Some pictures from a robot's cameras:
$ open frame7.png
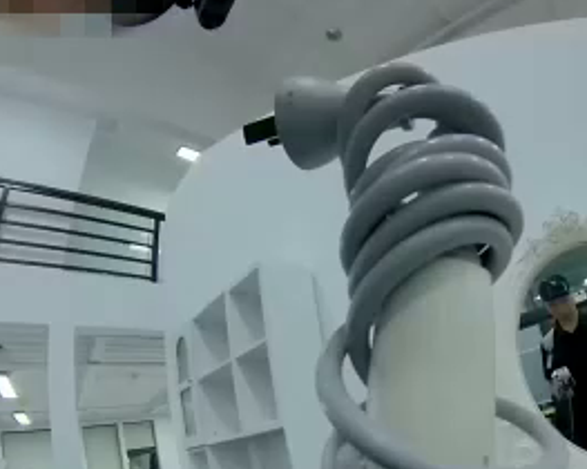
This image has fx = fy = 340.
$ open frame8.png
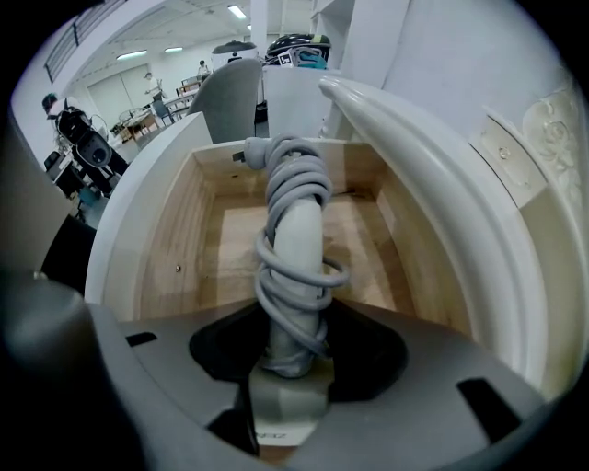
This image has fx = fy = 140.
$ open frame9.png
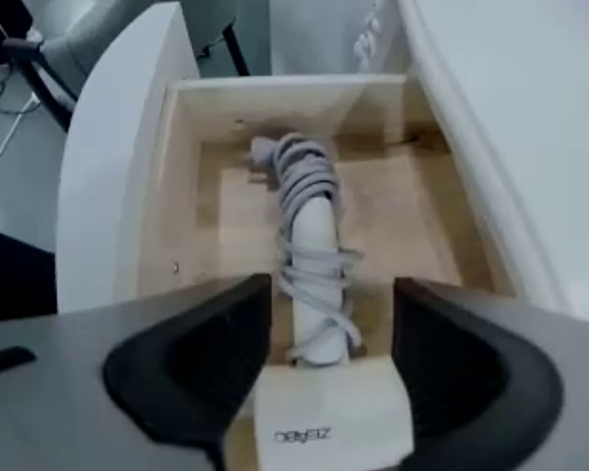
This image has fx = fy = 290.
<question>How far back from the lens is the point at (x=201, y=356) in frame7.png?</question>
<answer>179.3 cm.</answer>
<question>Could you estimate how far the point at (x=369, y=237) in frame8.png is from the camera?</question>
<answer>17.2 cm.</answer>
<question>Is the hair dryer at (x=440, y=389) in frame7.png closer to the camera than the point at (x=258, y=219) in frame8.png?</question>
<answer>Yes.</answer>
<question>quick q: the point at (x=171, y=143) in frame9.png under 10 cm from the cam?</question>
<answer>No.</answer>
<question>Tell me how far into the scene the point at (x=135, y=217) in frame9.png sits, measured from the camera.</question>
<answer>14.8 cm.</answer>
